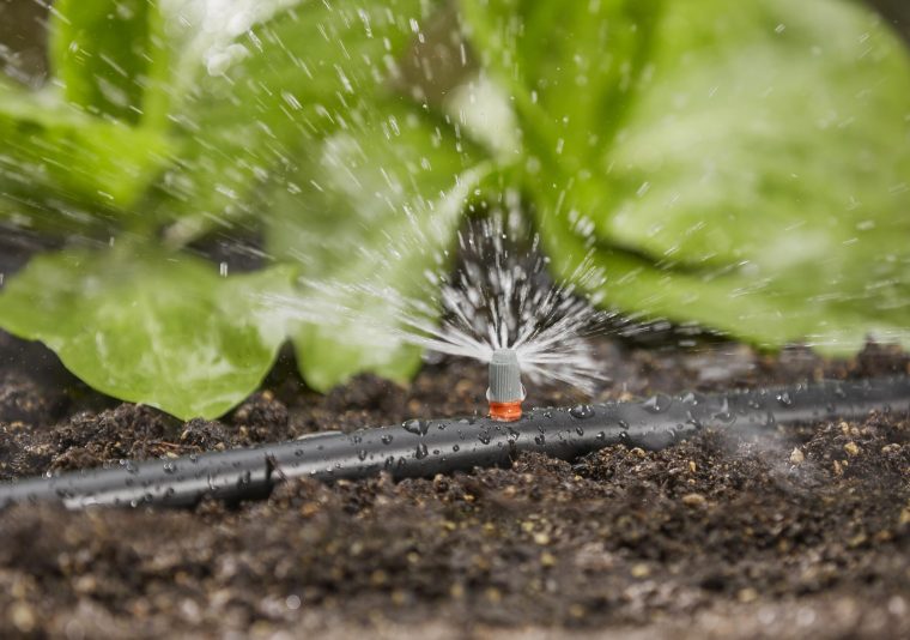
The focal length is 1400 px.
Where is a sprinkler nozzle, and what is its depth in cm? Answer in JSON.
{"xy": [504, 386], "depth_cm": 43.0}
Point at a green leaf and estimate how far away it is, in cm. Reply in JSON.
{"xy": [370, 235], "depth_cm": 52.0}
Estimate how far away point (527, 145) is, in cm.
53.1
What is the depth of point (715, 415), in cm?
44.7
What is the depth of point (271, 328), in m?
0.483
